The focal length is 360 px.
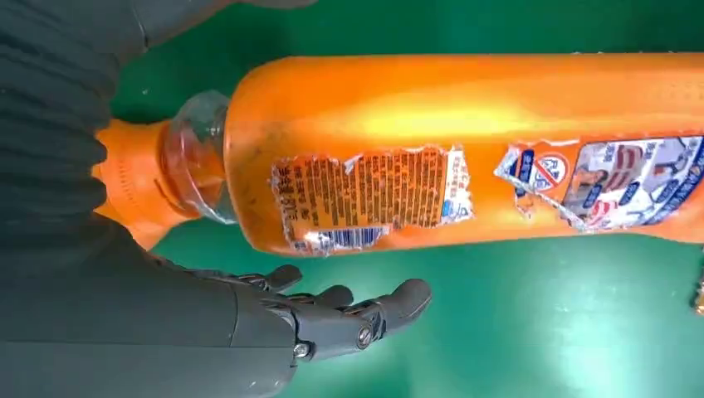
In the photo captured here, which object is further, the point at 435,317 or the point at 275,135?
the point at 435,317

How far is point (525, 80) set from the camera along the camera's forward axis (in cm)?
12.8

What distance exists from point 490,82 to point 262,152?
0.279 feet

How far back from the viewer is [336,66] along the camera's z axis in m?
0.132

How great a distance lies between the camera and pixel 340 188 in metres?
0.133

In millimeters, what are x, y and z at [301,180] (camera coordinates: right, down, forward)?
(-19, -8, 131)

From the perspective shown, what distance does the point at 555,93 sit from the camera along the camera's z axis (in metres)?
0.127

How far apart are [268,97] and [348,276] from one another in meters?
0.145

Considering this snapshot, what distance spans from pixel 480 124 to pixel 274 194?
79 mm

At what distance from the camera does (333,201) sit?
0.136m

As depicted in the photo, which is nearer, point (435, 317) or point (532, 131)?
point (532, 131)

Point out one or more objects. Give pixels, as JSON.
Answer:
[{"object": "grey ribbed cover", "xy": [51, 124]}]

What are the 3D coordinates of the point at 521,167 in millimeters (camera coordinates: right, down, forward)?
(62, -13, 131)

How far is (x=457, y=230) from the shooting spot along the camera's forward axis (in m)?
0.148

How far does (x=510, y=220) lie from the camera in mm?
145

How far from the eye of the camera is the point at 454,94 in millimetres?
127

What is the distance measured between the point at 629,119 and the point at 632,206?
37 millimetres
